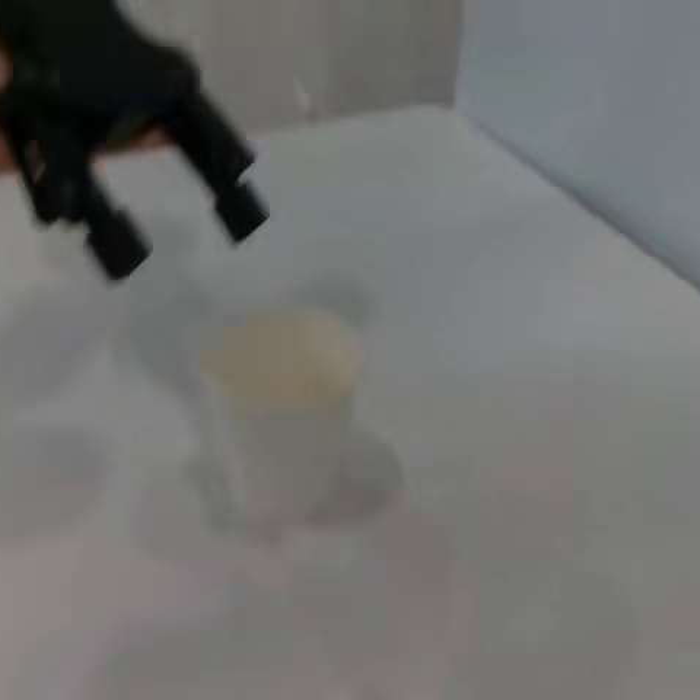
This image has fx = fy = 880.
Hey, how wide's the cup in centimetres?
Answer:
6.3 centimeters.
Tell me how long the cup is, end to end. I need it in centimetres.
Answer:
9.4 centimeters.
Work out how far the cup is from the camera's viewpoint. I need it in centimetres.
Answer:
39.7 centimeters.
